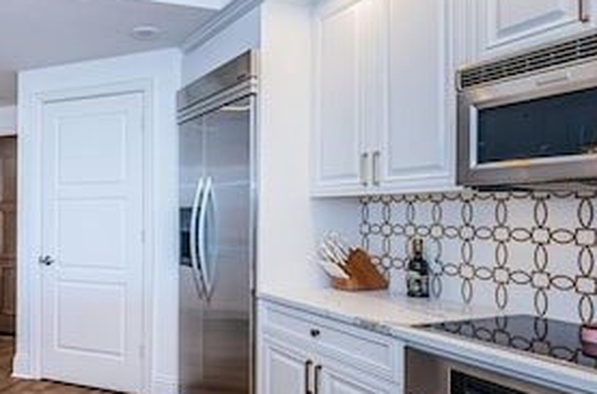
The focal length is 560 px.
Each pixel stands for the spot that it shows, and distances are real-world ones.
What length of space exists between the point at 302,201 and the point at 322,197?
95mm

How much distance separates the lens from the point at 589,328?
1.80 m

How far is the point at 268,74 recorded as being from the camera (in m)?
2.83

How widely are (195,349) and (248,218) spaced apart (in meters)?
0.98

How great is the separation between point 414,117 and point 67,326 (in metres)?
2.69

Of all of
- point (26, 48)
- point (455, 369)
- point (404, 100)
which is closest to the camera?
point (455, 369)

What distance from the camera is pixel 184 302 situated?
3.38 meters

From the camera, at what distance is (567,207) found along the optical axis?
88.5 inches

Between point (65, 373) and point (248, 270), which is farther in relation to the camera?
point (65, 373)

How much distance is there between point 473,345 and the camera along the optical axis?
5.61 ft

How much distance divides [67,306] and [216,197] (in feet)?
5.06

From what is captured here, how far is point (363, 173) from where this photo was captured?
2.63 metres

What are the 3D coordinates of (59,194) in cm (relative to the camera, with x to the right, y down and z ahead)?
(-170, -2, 371)

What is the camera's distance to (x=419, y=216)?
2767mm

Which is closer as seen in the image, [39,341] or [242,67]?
[242,67]

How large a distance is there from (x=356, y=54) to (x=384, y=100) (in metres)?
0.30

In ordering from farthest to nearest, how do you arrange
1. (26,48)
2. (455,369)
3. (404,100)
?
(26,48)
(404,100)
(455,369)

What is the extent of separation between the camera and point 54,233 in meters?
3.72

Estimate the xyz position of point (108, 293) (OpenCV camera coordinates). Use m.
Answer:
(-1.30, 0.67, 3.62)

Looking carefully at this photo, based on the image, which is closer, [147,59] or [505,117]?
[505,117]

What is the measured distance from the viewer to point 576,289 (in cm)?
220

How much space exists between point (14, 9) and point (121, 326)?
2058mm

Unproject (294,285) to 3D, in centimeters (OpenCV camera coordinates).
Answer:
(-5, 45, 284)
